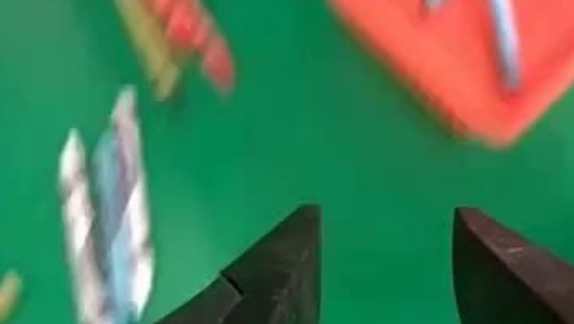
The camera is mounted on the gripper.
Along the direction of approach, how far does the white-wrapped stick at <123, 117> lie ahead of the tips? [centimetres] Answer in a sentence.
The gripper's remaining advance to be level with the white-wrapped stick at <123, 117> is 14.1 cm.
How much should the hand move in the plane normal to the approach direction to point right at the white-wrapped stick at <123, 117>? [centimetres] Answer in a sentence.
Aligning the claw with the white-wrapped stick at <123, 117> in the gripper's own frame takes 11.4 cm to the left and 2.0 cm down.
